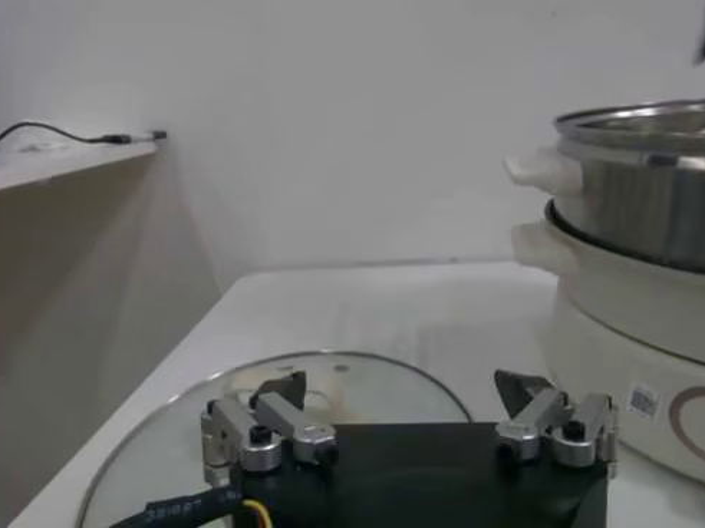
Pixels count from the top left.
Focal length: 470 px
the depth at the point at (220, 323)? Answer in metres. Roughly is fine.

0.58m or so.

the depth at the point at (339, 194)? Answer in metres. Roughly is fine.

0.68m or so.

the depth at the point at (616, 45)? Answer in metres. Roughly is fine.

0.56m or so.

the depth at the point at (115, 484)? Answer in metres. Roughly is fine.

0.34m or so.

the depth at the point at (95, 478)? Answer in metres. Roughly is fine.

0.35m or so.

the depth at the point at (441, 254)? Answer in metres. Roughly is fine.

0.69m or so.

